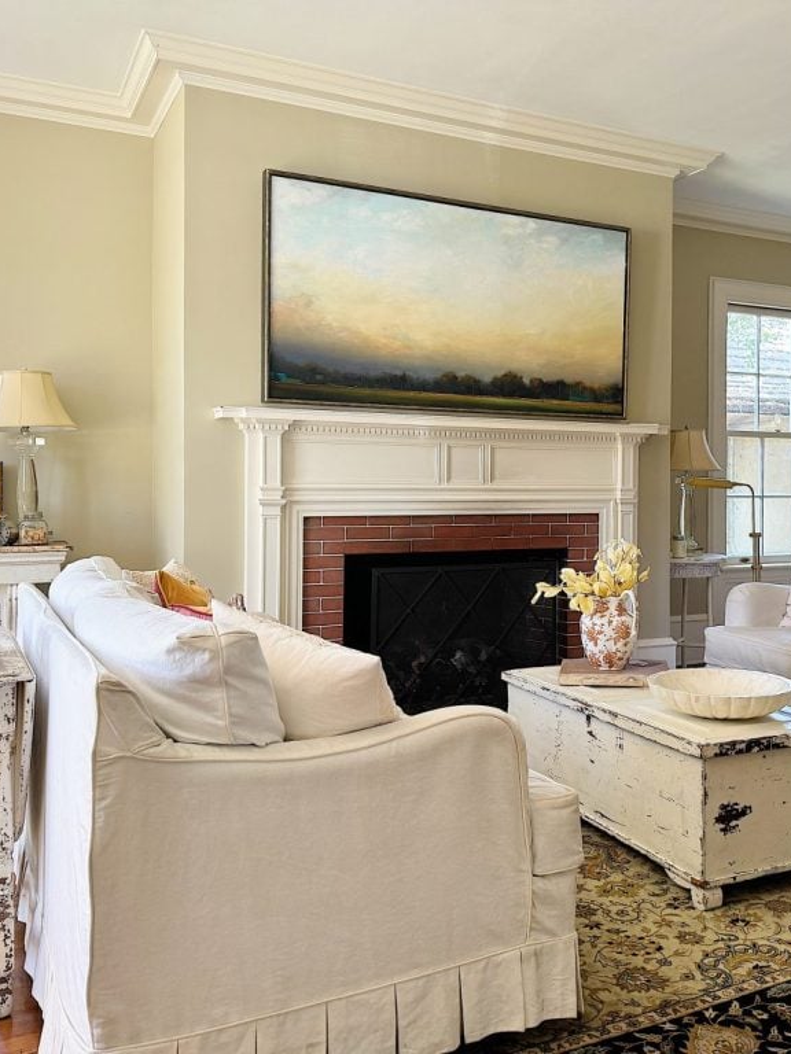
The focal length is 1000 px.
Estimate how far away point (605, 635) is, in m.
3.318
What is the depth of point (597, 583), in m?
3.338
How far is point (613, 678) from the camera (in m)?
3.268
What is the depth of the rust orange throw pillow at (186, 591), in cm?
297.5
